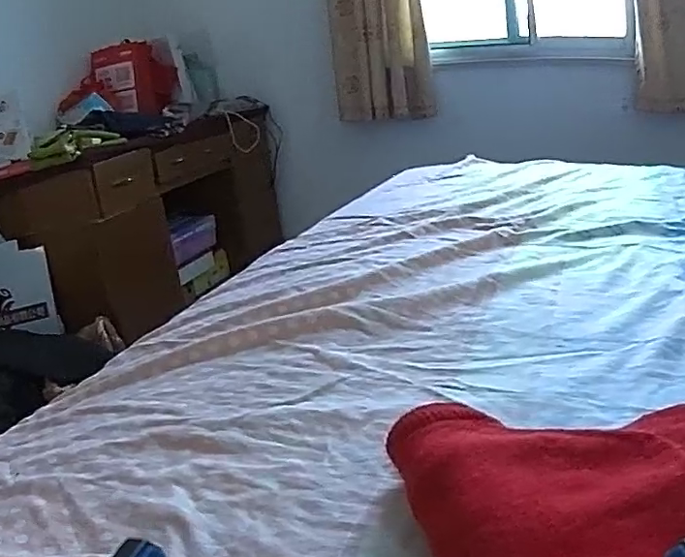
greater camera distance (the spot at (654, 363), the spot at (84, 269)): spot at (84, 269)
closer one (the spot at (240, 53), the spot at (201, 441)): spot at (201, 441)
camera depth of the spot at (132, 334) (meters): 1.81
depth of the spot at (336, 175) (meters): 2.58
camera range to the spot at (210, 274) (meters): 2.28
3D dist the spot at (84, 269) to the spot at (201, 441) (meters): 1.52
